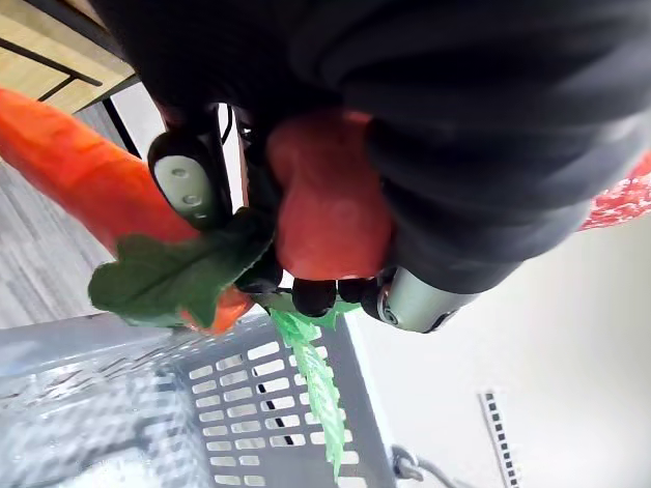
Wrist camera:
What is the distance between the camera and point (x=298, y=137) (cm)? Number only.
8.1
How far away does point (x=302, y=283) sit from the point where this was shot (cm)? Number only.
11.5
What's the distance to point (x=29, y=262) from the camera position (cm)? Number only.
84.4
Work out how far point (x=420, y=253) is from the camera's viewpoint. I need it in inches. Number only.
2.9
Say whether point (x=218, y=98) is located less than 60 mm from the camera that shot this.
No.
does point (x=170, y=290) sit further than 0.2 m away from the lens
No.
